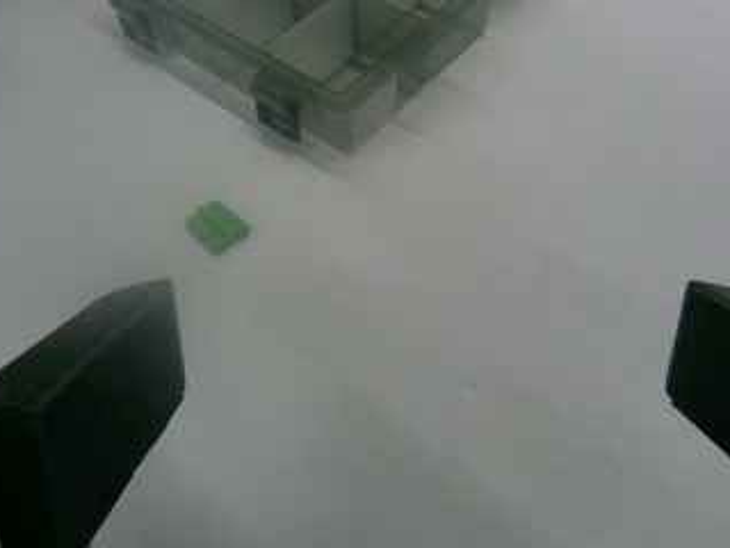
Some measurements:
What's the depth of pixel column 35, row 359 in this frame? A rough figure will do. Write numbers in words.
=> six centimetres
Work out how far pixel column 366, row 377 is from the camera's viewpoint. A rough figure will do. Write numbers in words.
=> twenty centimetres
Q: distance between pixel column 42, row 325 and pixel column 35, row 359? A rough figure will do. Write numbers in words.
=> eighteen centimetres
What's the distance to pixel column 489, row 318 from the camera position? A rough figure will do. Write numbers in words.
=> twenty-one centimetres
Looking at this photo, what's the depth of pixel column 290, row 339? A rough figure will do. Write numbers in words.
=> twenty-one centimetres
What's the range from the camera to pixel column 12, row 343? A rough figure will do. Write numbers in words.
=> twenty-one centimetres
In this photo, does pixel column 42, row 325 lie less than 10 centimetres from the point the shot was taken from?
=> no
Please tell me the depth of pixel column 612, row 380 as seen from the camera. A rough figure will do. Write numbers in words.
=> nineteen centimetres
